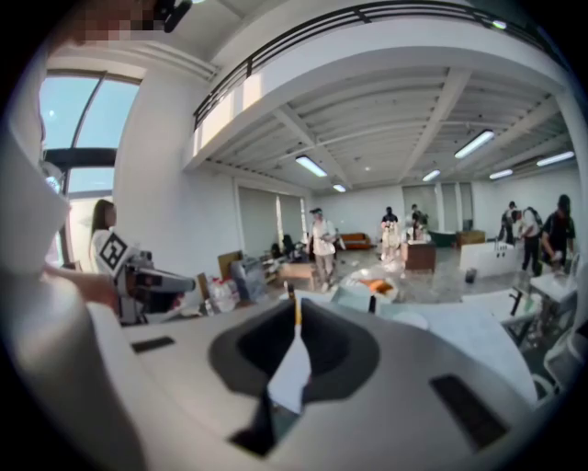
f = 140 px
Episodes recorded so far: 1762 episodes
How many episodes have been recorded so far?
1762 episodes
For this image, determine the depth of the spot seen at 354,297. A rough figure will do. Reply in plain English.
Depth: 60 centimetres.
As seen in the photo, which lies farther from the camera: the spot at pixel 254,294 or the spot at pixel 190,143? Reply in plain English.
The spot at pixel 254,294 is more distant.
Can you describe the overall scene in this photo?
A fisheye view shows a large, bright room with white walls, tall windows on the left and a railed upper level above. Several people are standing around the room among tables, boxes and clutter. Part of a pale device with a dark centre fills the foreground.
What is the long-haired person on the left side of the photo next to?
A tall window
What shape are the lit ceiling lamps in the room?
Long and narrow, like bars
